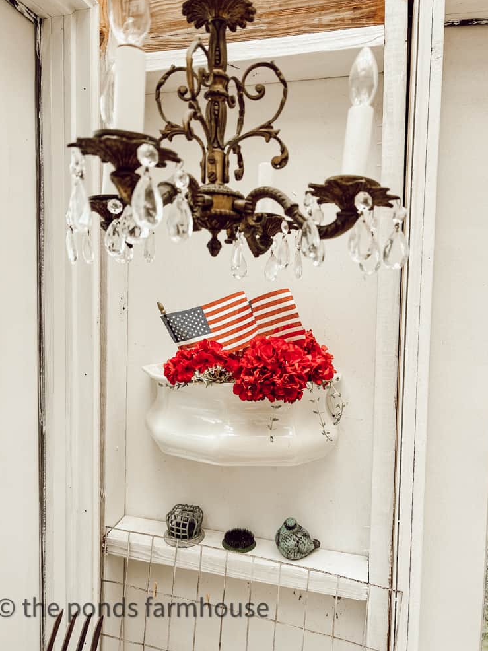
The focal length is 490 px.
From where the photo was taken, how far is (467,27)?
3.72 ft

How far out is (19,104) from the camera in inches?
45.2

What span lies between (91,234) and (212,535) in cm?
90

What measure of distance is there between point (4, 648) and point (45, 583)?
16cm

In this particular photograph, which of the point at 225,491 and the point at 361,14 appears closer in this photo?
the point at 361,14

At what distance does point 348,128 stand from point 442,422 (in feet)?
2.83

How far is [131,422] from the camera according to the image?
1.46 meters

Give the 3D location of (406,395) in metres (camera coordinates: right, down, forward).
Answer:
(0.36, 0.15, 1.08)

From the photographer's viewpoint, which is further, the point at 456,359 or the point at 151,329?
the point at 151,329

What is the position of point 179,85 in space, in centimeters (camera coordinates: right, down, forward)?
(-18, -66, 133)

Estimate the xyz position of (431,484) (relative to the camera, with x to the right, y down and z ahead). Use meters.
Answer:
(0.46, 0.39, 1.19)

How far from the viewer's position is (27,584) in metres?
1.22

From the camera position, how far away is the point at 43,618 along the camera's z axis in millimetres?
1273

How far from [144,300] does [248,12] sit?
921mm

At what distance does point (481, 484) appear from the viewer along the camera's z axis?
3.82ft

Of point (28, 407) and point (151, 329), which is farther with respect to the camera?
point (151, 329)

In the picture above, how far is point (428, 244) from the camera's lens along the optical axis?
1039 mm

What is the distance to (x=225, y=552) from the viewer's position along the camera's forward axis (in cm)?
130

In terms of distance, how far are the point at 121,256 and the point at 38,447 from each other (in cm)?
81

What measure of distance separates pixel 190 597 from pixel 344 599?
1.48 feet

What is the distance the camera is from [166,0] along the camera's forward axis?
4.14 feet
